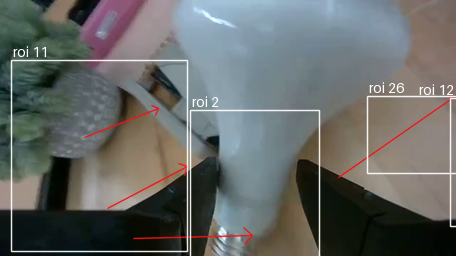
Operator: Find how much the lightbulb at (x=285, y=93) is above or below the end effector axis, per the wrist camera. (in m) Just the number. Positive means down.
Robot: -0.040
